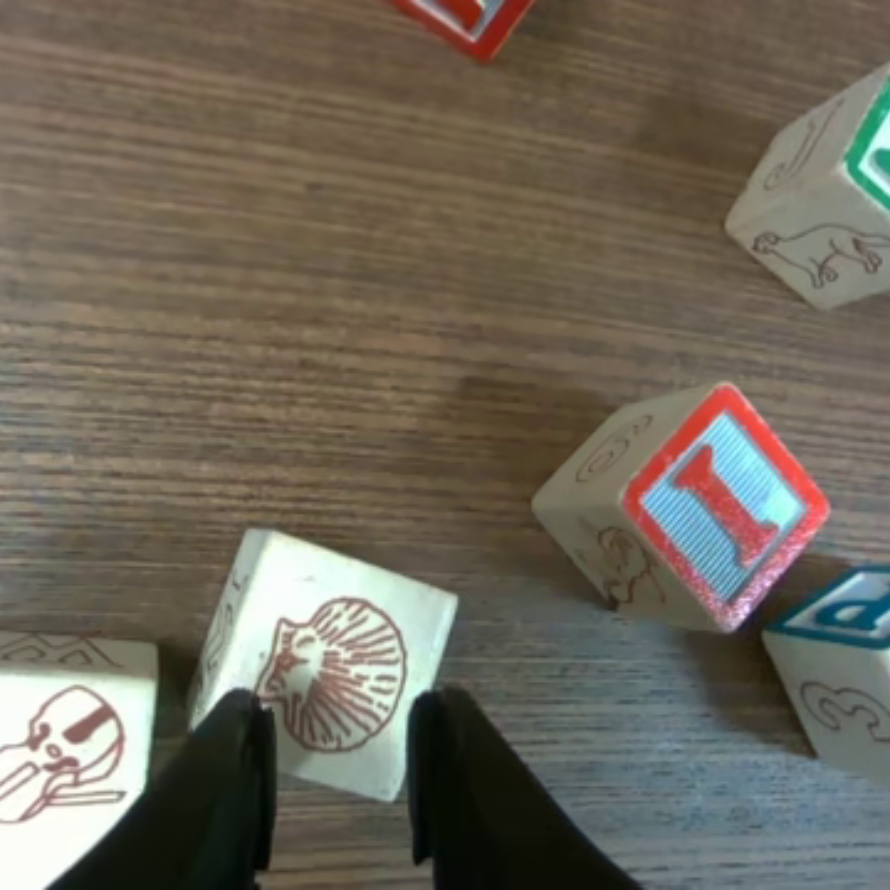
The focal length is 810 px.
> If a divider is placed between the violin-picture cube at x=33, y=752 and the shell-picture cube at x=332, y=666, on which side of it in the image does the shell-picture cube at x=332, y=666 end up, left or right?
right
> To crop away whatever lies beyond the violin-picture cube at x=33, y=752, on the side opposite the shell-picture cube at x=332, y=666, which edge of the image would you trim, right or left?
left
